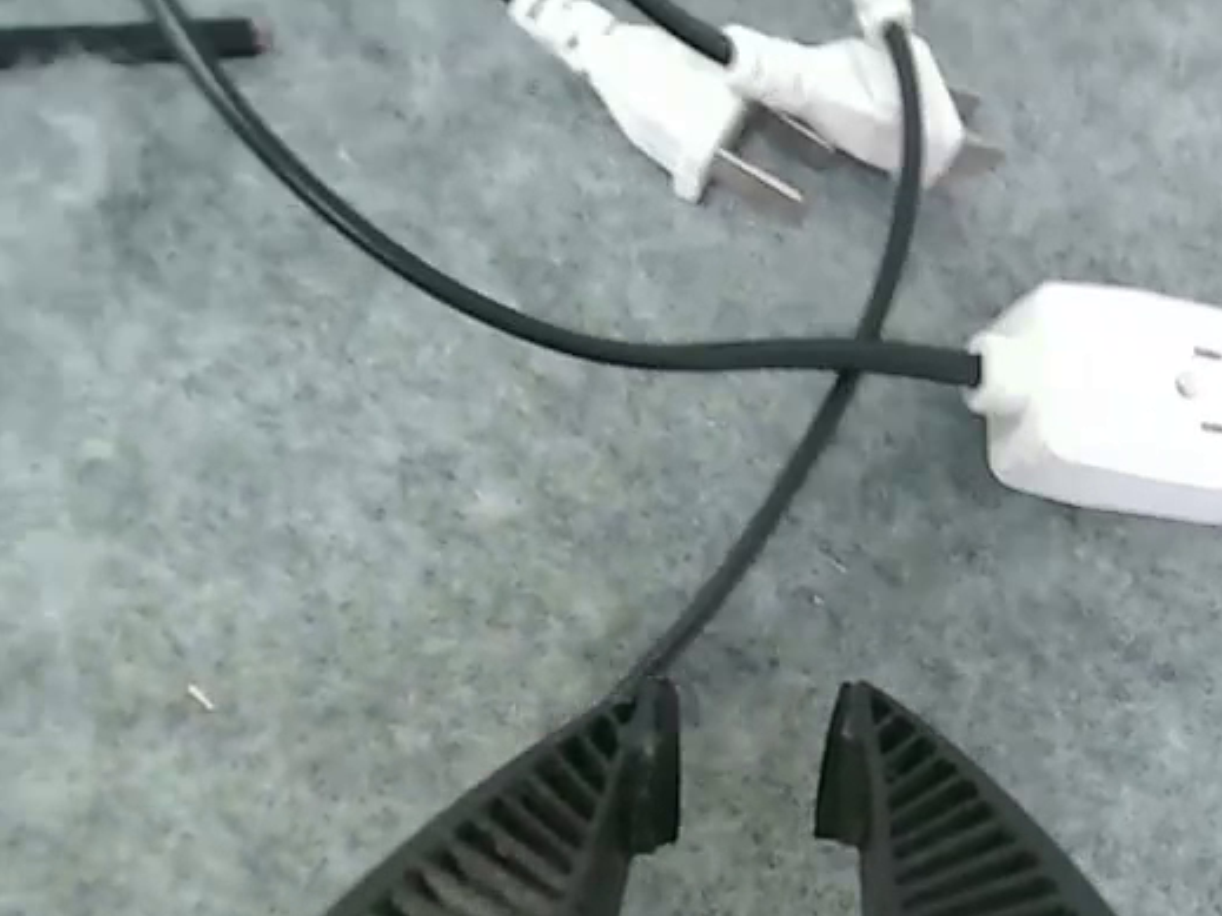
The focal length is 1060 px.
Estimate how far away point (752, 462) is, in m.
0.17
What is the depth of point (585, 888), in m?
0.10
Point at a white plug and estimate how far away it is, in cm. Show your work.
Pixel: (1126, 401)
Edge pixels: (1129, 512), (1160, 296)
Apparent size = sqrt((1160 - 1129)^2 + (512 - 296)^2) = 218 px
Actual size: about 3.3 cm
Depth = focal length * actual size / apparent size = 1060 * 3.3 / 218 = 16.0 cm
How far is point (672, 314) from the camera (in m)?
0.17
